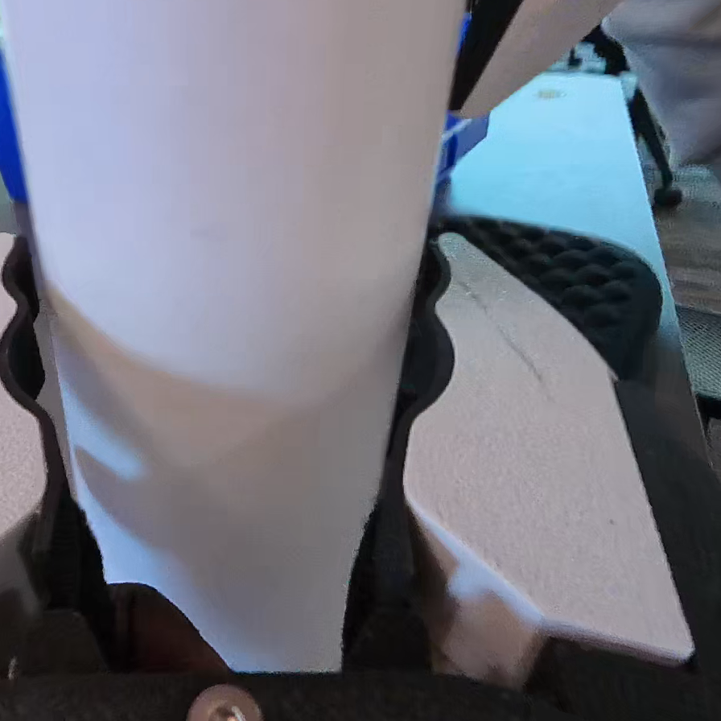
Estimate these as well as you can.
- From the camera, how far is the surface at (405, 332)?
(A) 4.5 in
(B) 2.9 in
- A
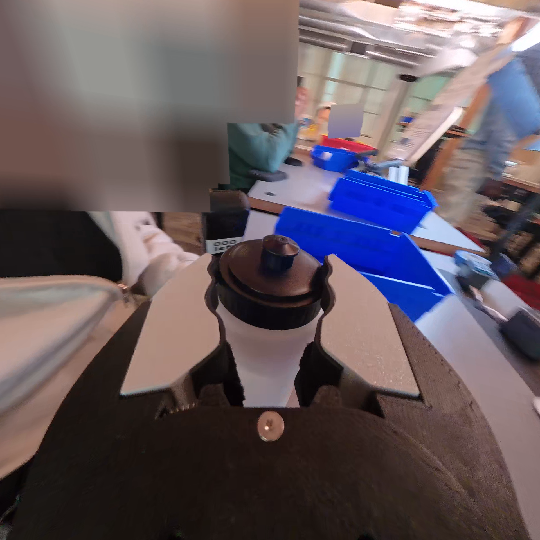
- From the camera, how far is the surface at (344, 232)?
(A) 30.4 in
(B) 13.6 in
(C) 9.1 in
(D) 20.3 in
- D
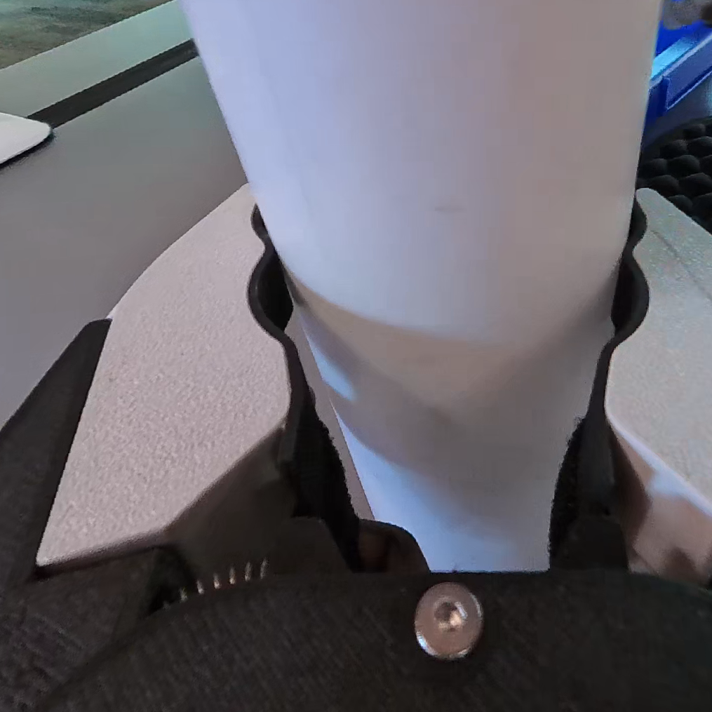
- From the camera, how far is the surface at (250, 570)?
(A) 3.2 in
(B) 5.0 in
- A
